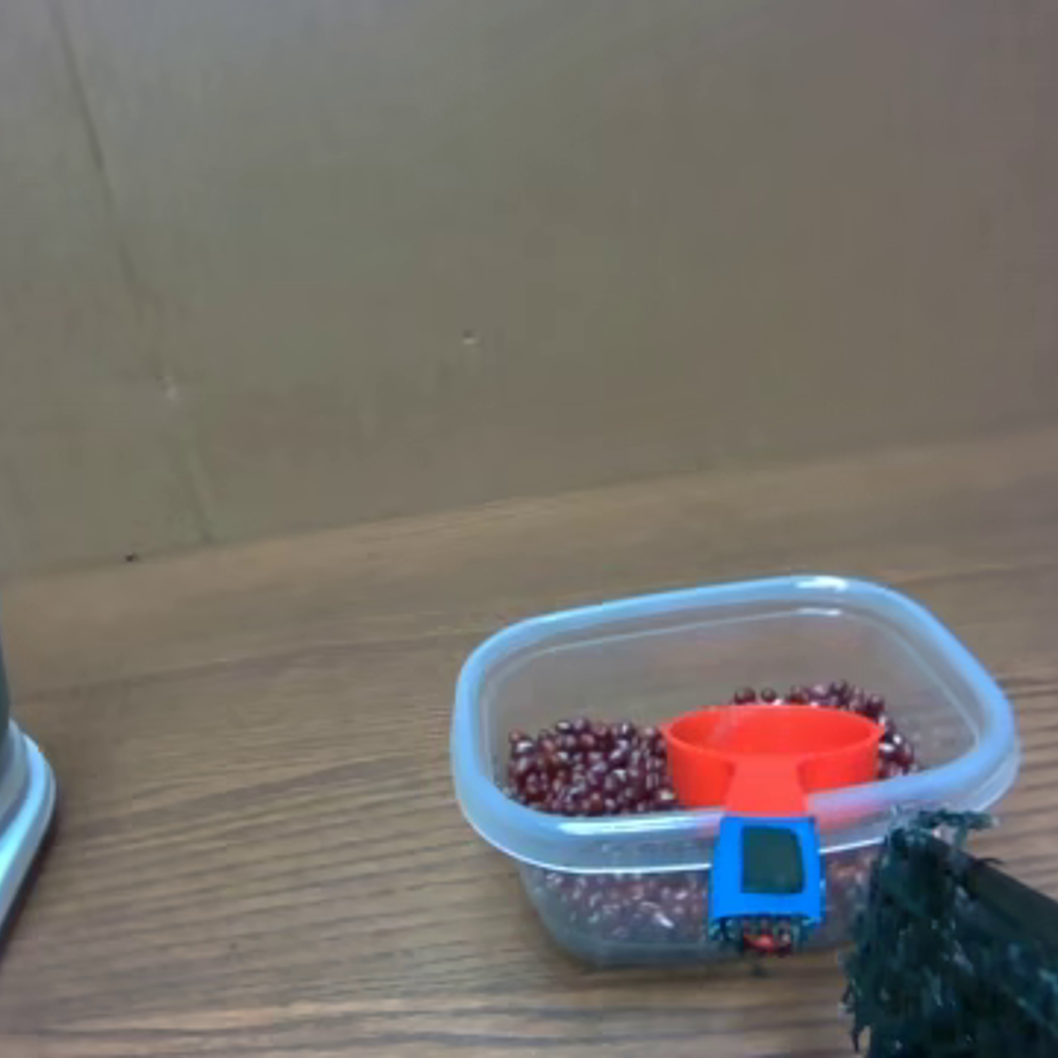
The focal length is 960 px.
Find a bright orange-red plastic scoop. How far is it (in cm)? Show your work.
Location: (762, 765)
Edge pixels: (668, 761), (874, 761)
Size in the image = 874 - 668 = 206 px
Real size: about 5.8 cm
Distance from the camera = focal length * real size / size in the image = 960 * 5.8 / 206 = 27.0 cm
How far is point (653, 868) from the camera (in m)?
0.248
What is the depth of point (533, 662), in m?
0.345
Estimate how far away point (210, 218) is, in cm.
55.9
